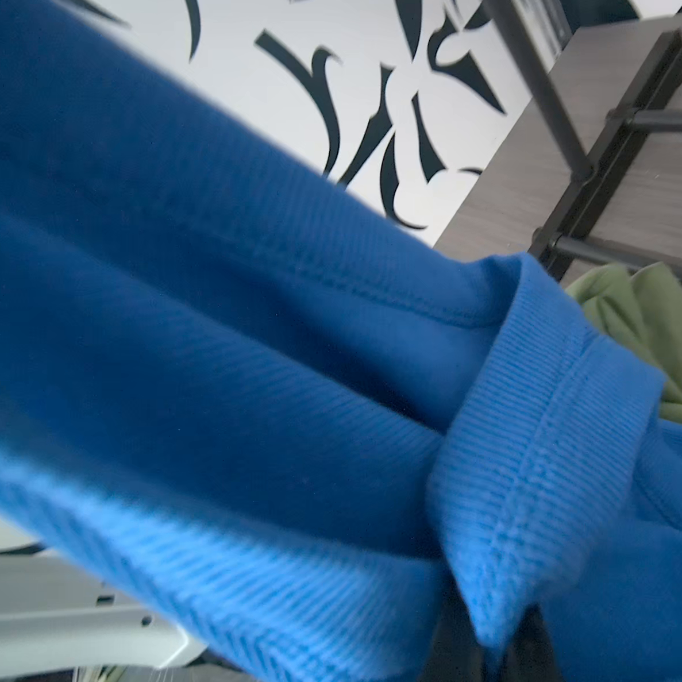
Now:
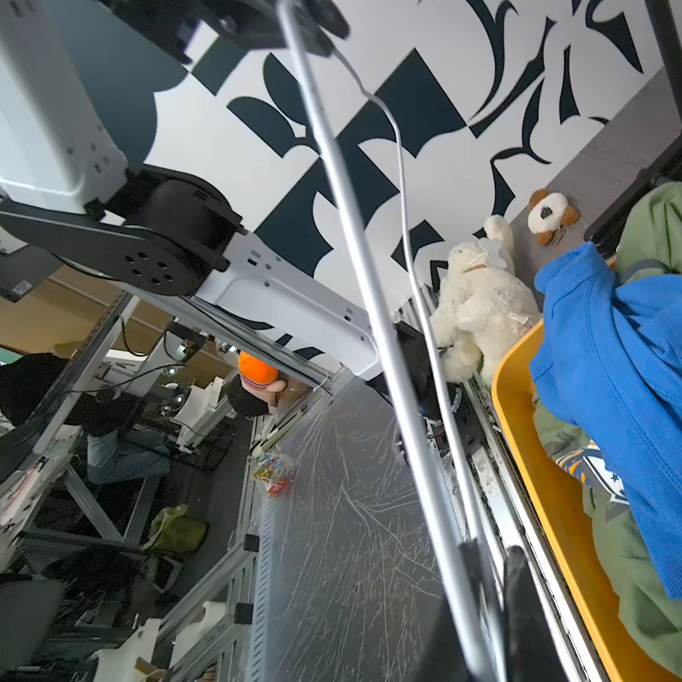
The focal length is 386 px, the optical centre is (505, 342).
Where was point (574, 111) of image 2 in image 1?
[439, 165]
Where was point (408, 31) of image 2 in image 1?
hidden
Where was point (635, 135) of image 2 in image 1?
[514, 185]
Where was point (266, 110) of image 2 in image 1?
out of view
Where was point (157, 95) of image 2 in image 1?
out of view
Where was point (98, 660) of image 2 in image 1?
out of view
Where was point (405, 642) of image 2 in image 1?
out of view
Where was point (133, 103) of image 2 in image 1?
out of view
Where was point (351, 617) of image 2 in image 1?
out of view
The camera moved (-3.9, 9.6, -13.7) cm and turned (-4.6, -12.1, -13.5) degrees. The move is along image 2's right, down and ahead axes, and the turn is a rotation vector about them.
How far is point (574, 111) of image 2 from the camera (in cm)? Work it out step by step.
Match in image 1: (439, 165)
Lens distortion: small, but non-square pixels can throw off triangulation
Depth: about 74.1 cm
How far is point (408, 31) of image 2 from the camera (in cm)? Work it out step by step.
Match in image 1: hidden, so can't triangulate
Depth: about 58.6 cm
